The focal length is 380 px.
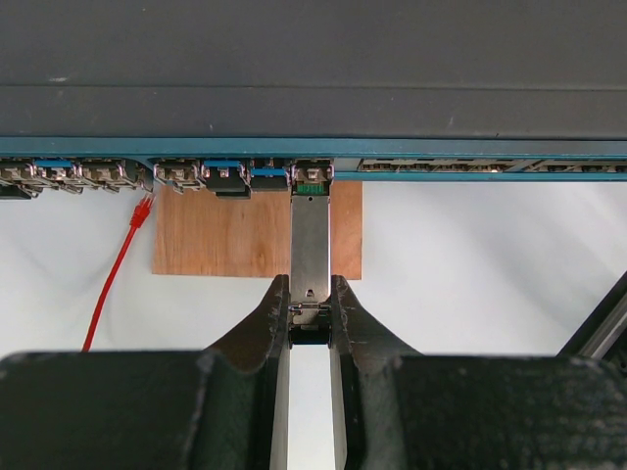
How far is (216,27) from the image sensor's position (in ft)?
0.383

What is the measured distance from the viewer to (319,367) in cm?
40.6

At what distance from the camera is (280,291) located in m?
0.123

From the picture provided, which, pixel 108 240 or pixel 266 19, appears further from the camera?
pixel 108 240

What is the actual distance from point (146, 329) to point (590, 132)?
402 millimetres

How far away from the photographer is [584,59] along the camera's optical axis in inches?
4.72

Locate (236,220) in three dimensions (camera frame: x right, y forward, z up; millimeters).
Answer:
(-85, 406, 18)

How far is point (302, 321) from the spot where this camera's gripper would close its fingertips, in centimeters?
2.5

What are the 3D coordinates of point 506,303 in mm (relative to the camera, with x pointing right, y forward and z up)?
(214, 431, -74)

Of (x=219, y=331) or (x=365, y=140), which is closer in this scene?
(x=365, y=140)

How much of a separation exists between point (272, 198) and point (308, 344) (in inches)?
11.77

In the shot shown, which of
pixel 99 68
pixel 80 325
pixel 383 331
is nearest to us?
pixel 383 331

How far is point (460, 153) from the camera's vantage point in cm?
11.6

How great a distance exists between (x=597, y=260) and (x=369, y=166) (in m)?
0.436

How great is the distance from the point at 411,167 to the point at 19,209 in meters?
0.430

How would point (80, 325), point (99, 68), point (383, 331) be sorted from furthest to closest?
point (80, 325) > point (99, 68) > point (383, 331)

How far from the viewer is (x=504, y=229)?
0.440 m

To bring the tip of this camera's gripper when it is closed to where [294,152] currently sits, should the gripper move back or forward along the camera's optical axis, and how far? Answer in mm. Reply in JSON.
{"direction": "back", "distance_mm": 35}

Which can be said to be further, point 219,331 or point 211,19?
point 219,331

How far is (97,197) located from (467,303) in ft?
1.378

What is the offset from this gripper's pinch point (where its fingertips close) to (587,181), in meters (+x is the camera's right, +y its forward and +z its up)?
(0.114, 0.008, 0.041)

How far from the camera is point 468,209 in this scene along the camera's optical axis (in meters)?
0.440

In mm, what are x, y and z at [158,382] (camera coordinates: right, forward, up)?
(-14, 33, -12)

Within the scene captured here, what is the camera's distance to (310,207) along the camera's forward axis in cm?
13.1

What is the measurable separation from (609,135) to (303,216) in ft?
0.327

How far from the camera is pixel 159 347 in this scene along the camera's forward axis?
394mm

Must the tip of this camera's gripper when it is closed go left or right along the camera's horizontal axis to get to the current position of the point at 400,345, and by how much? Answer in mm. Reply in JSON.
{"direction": "right", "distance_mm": 19}
